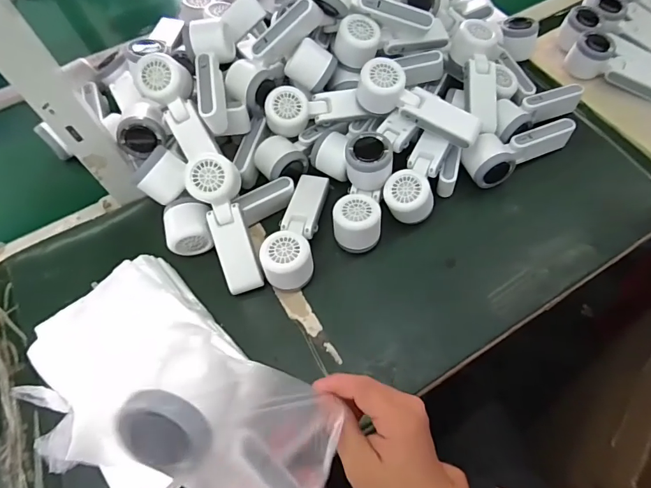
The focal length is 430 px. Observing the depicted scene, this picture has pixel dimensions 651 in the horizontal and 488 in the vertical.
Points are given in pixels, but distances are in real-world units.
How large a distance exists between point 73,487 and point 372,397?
33.3 centimetres

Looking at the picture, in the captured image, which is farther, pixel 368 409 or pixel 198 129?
pixel 198 129

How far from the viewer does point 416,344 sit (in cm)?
48.8

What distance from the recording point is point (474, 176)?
0.56 meters

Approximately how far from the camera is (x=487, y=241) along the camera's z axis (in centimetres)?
54.1

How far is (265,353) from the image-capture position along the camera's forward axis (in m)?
0.50

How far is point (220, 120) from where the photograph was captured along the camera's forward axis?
1.822ft

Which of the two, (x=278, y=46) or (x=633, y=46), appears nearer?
(x=278, y=46)

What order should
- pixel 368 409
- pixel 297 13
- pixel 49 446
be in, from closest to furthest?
1. pixel 368 409
2. pixel 49 446
3. pixel 297 13

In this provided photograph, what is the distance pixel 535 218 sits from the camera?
54.6 cm

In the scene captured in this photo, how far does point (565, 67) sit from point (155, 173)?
637mm

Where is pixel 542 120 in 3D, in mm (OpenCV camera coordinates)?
(315, -178, 590)

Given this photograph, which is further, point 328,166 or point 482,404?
point 482,404

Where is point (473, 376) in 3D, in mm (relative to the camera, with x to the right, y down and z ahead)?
(231, 203, 659)

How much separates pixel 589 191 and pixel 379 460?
44.2 cm

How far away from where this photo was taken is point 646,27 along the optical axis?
0.63 m

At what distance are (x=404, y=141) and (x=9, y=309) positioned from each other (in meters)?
0.52

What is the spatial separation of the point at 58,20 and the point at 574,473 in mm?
1375

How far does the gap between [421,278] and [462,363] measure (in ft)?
0.35

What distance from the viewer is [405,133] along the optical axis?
21.28 inches

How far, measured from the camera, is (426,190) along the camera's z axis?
51.5 cm

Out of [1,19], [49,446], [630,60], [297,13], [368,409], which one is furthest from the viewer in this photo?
[630,60]

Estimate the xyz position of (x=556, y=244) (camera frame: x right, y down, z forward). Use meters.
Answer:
(0.297, 0.000, 0.528)
